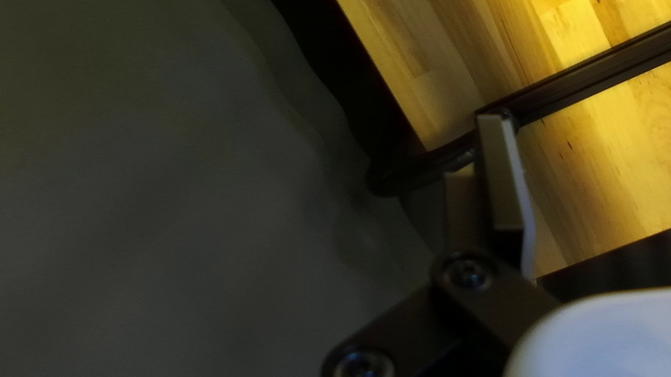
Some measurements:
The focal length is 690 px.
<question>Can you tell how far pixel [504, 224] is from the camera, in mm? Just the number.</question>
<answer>106</answer>
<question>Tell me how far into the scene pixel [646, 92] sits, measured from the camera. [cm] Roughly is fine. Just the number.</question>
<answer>46</answer>
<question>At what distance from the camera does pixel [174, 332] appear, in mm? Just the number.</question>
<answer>382</answer>
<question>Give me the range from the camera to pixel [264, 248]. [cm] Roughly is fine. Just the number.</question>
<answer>48</answer>
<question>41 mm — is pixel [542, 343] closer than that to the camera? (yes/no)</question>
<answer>no</answer>
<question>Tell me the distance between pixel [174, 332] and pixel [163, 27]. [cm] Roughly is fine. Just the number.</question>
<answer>21</answer>
